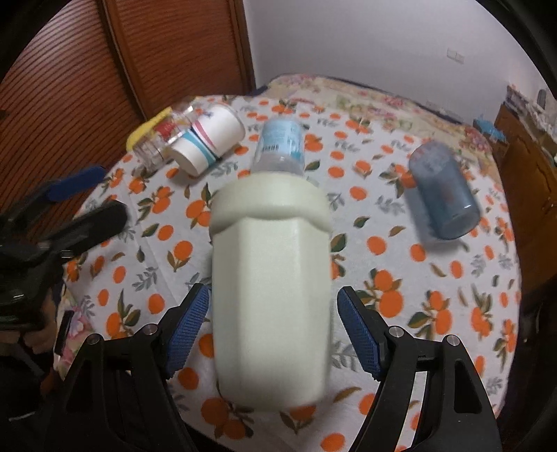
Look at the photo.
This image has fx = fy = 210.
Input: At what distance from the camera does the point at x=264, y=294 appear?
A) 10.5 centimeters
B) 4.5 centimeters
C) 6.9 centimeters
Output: A
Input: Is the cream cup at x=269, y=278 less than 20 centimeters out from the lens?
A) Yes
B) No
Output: A
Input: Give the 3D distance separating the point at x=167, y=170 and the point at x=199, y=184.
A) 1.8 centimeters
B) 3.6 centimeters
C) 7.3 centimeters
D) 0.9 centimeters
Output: C
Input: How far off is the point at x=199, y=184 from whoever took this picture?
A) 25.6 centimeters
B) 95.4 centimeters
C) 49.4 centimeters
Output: A
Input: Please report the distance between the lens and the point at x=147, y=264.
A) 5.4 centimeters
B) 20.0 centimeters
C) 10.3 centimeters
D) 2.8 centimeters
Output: B
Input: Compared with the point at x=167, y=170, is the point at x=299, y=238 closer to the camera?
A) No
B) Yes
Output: B
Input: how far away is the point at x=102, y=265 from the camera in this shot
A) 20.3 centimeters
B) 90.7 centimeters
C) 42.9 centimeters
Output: A
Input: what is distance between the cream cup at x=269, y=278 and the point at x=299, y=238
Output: 2.7 centimeters
